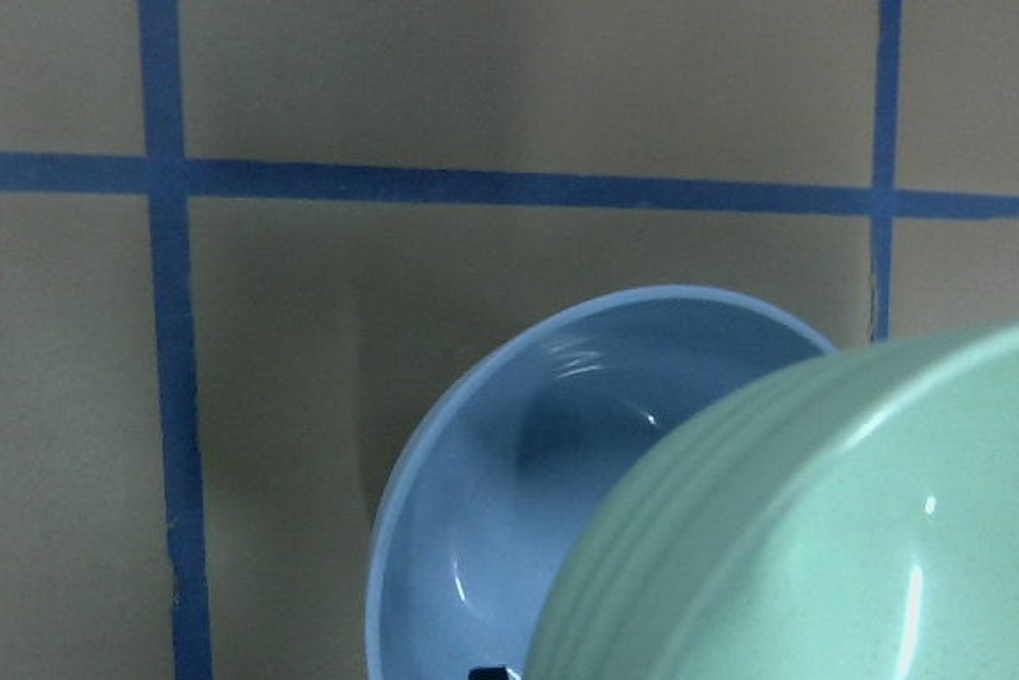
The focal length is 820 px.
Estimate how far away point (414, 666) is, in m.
0.223
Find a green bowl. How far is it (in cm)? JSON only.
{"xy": [785, 604], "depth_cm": 17.3}
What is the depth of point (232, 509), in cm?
23.4
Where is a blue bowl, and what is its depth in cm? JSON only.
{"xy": [498, 481], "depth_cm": 24.6}
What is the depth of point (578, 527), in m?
0.255
